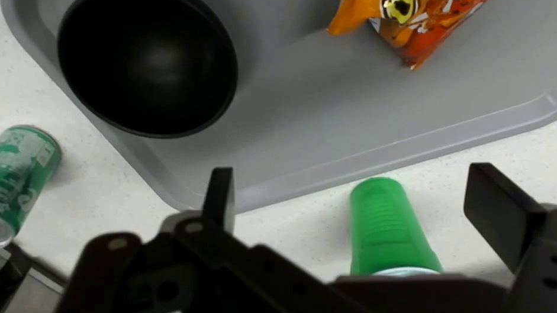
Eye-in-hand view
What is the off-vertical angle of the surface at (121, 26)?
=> 44°
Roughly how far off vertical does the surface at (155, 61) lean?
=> 74°
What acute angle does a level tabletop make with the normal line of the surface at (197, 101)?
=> 15°
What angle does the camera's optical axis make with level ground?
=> 47°
